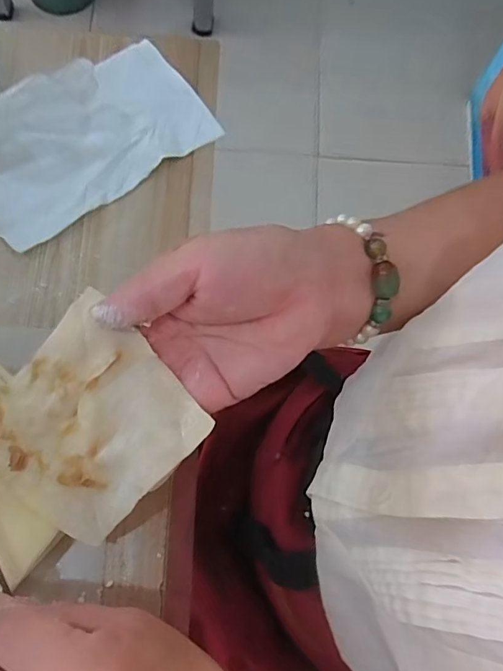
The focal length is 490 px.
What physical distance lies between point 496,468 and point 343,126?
58.87 inches

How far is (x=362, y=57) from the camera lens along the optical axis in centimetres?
153.4

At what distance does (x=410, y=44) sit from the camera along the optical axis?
5.196 ft

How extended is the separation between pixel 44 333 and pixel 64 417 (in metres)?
0.08

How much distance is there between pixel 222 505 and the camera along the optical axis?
468 mm

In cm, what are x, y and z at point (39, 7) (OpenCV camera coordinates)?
(-55.3, -81.2, 138.2)

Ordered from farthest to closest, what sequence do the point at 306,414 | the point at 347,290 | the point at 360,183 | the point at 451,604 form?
the point at 360,183
the point at 306,414
the point at 347,290
the point at 451,604

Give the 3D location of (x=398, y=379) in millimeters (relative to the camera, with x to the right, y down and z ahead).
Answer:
(71, 25, 257)

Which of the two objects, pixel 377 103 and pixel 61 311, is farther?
pixel 377 103

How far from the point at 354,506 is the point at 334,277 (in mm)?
115

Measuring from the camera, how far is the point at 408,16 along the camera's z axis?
1.56m

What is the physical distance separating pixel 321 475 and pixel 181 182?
0.21 meters

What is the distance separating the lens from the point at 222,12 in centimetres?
147.4

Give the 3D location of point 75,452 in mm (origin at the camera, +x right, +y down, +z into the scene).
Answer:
(-84, 57, 220)

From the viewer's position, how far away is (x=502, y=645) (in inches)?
6.81

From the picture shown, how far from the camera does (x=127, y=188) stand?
0.33 metres

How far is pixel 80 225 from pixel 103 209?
0.02 m

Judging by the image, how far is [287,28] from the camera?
1.52 metres

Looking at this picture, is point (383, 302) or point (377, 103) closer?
point (383, 302)

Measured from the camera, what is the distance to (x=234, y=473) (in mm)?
480

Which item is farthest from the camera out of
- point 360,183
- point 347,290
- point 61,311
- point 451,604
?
point 360,183

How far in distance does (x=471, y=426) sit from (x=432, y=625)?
0.270 ft

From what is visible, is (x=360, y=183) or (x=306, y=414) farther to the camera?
(x=360, y=183)
